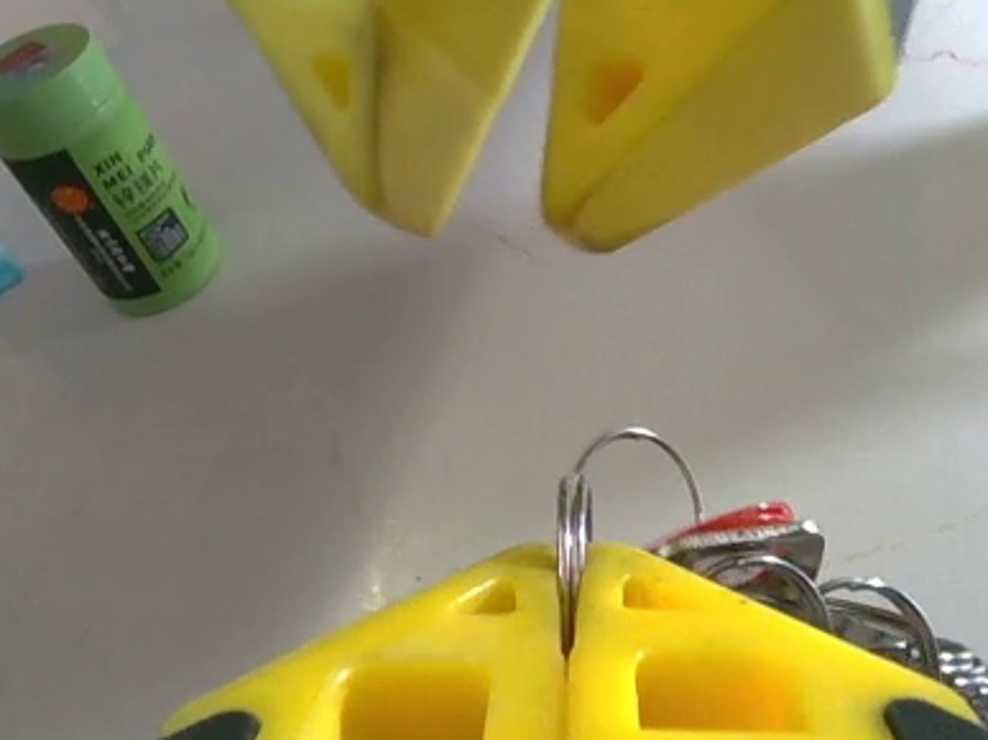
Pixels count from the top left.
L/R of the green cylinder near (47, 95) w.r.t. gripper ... left
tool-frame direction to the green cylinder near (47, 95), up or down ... down
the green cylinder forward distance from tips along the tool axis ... 9.8 inches
